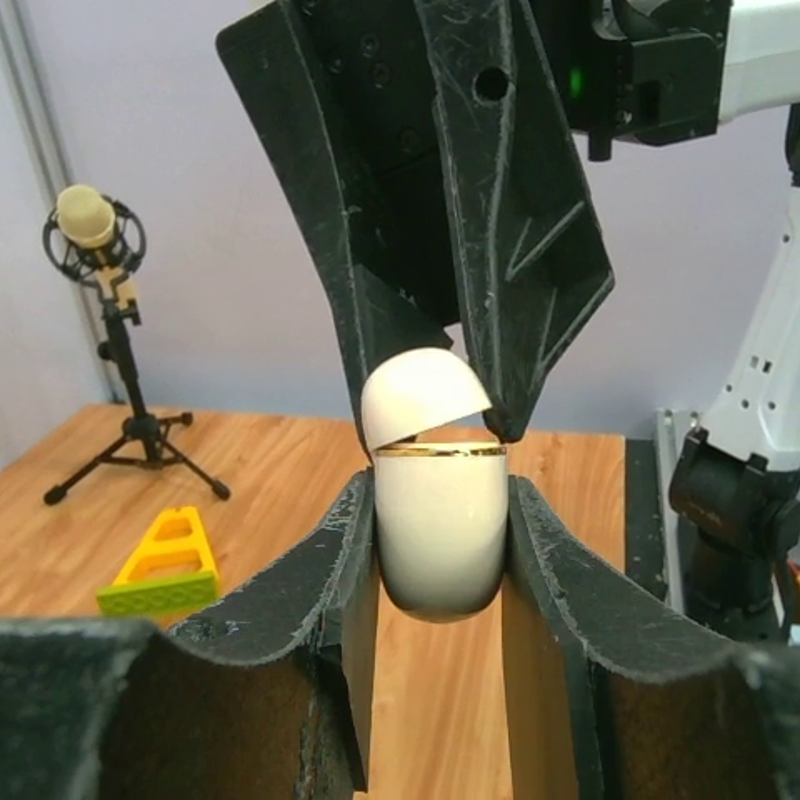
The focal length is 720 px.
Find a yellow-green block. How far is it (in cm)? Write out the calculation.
Pixel: (182, 592)
Endpoints: (99, 604), (216, 588)
Apparent span = √((216 - 99)² + (604 - 588)²) = 118 px
Actual span ≈ 9.7 cm
Depth = focal length × actual span / apparent span = 720 × 9.7 / 118 = 59.2 cm
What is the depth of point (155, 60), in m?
0.788
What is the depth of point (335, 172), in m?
0.175
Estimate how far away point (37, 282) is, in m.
0.869
